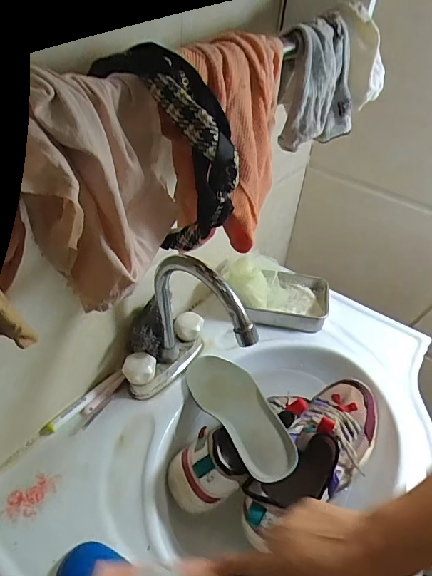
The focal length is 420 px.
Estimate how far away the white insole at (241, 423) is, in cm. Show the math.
Endpoints: (198, 357), (288, 475)
True size ~ 19.1 cm
Size in the image = sqrt((288 - 198)**2 + (475 - 357)**2) = 148 px
Depth = focal length * true size / size in the image = 420 * 19.1 / 148 = 54.2 cm
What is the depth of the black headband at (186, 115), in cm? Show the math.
Endpoints: (132, 46), (213, 233)
True size ~ 14.7 cm
Size in the image = sqrt((213 - 132)**2 + (233 - 46)**2) = 204 px
Depth = focal length * true size / size in the image = 420 * 14.7 / 204 = 30.3 cm
